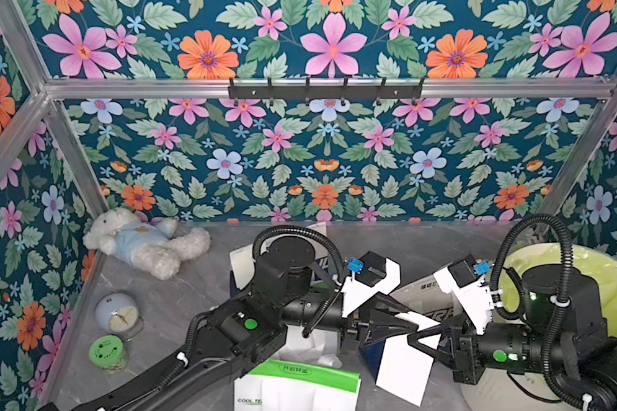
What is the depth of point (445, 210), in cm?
123.8
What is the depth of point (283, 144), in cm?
107.8
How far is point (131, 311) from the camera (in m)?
0.985
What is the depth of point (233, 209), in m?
1.225
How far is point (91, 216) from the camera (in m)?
1.200
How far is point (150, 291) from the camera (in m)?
1.094
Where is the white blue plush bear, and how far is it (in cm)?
(148, 245), 106.8 cm
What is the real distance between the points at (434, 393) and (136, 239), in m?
0.752
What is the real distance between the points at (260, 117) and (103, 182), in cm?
45.1
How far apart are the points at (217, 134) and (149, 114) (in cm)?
15.4
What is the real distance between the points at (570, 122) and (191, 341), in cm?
98.8
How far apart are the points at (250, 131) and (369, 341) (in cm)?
64.5
